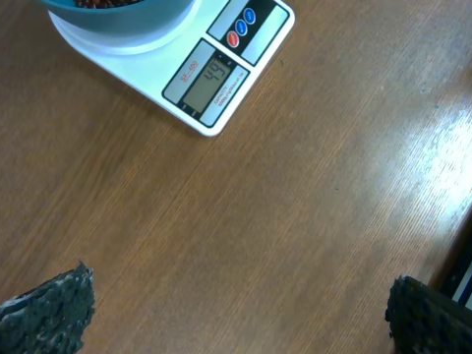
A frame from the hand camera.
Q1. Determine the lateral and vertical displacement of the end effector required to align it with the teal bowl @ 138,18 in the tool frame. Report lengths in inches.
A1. 3.2 in left, then 2.9 in up

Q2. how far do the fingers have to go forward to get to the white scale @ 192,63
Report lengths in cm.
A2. 24.2 cm

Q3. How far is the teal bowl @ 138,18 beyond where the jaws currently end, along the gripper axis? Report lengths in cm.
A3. 19.4 cm

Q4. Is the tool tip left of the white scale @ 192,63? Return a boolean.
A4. False

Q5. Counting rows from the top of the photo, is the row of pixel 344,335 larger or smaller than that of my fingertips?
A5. Larger

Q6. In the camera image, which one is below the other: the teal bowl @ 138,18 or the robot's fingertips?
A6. The robot's fingertips

